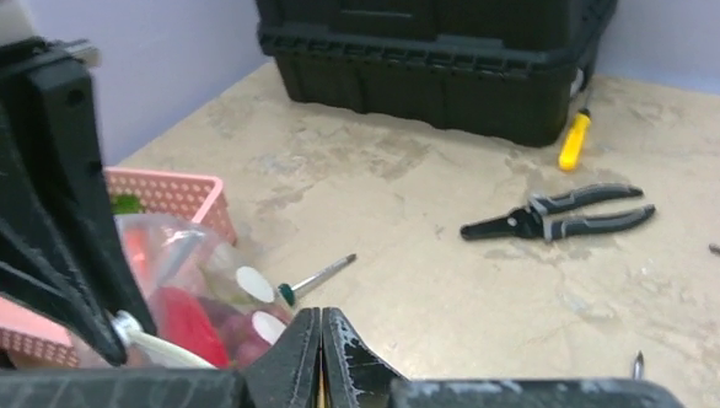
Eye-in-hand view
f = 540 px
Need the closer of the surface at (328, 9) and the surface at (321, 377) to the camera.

It looks like the surface at (321, 377) is nearer.

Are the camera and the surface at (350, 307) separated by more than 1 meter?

nope

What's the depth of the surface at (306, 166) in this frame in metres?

Estimated at 0.670 meters.

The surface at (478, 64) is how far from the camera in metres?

The camera is 0.555 meters from the surface at (478, 64).

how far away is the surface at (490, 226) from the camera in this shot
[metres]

It's roughly 0.529 meters from the lens.

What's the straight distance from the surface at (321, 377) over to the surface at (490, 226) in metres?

Estimated: 0.456 meters.

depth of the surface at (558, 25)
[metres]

The surface at (558, 25) sits about 0.507 meters away.

